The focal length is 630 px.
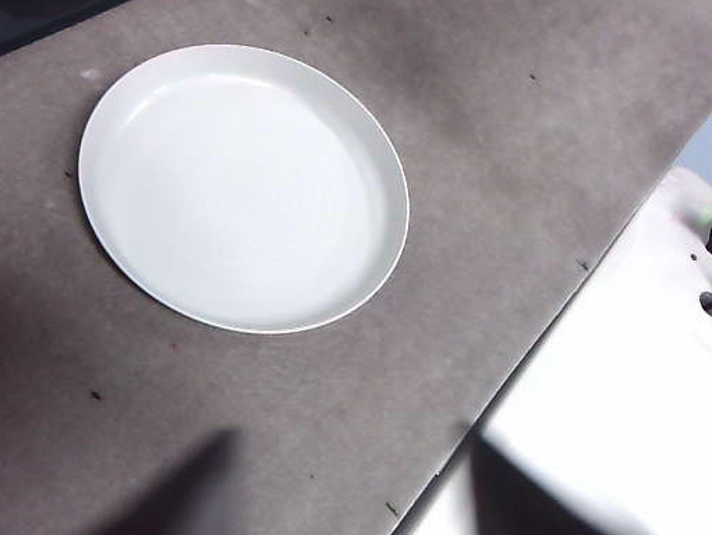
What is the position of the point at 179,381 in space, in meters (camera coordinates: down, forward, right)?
(0.058, 0.318, -0.089)

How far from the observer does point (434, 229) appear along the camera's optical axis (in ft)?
1.35

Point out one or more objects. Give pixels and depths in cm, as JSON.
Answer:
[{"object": "plate", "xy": [243, 184], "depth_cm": 37.3}]

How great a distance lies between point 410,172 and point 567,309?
13.9 centimetres

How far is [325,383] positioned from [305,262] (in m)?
0.07

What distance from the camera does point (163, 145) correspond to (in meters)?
0.36

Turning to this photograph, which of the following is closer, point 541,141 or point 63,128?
point 63,128

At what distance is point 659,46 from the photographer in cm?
58.1

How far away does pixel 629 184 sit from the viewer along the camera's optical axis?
0.49 meters

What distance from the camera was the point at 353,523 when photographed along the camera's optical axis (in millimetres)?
318

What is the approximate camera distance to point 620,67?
0.55 metres

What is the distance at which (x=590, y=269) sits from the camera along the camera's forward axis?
1.454 feet

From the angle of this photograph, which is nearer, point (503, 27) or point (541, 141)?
point (541, 141)

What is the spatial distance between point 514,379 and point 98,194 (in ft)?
0.85

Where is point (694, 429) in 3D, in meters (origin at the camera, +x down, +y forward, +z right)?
(0.106, 0.414, 0.221)

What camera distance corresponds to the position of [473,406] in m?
0.37

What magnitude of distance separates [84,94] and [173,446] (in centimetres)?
20.7

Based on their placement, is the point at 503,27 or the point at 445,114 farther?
the point at 503,27
